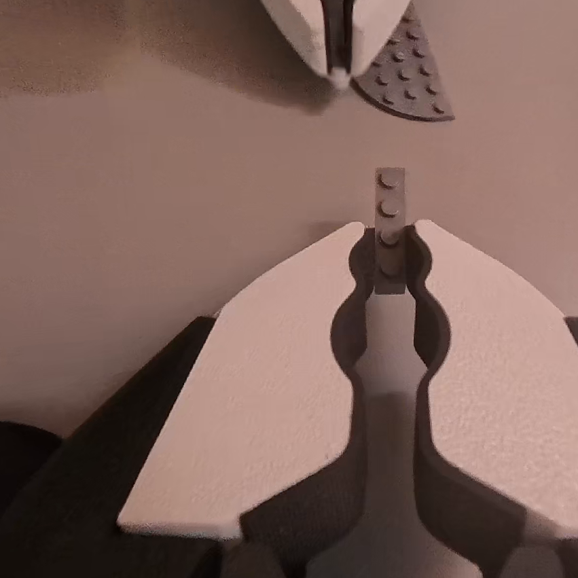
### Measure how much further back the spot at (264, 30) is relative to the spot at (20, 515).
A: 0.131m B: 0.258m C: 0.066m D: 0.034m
A

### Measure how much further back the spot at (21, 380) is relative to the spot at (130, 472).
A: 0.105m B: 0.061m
A

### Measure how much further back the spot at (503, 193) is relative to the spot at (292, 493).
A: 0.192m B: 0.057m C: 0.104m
C

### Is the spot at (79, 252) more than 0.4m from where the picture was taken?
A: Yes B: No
B

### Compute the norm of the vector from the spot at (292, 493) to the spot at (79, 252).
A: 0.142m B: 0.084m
A

